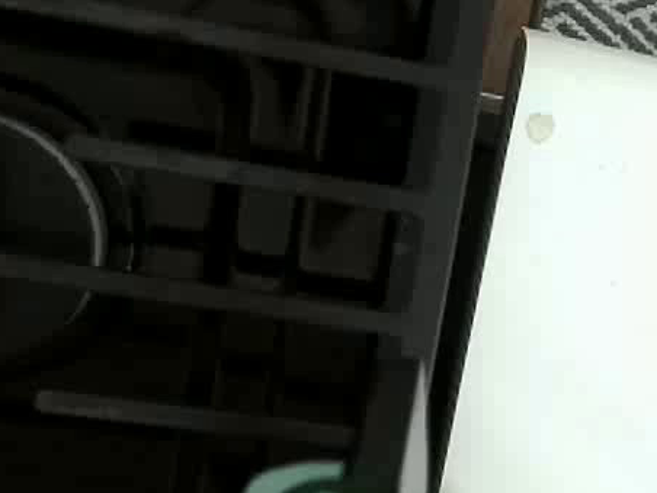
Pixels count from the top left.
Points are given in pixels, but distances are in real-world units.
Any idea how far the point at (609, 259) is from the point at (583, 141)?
roughly 5.1 cm
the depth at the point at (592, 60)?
I'd estimate 42.2 cm.
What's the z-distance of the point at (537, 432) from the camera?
Close to 44.9 cm.
